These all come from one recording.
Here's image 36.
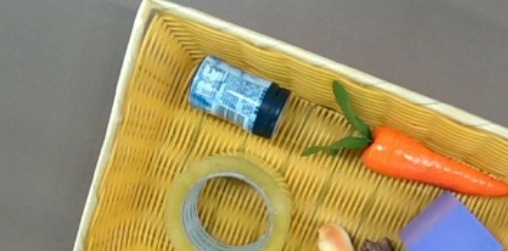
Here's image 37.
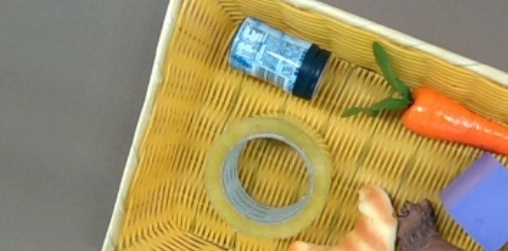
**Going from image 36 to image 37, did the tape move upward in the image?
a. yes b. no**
a.

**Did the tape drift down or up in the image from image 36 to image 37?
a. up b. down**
a.

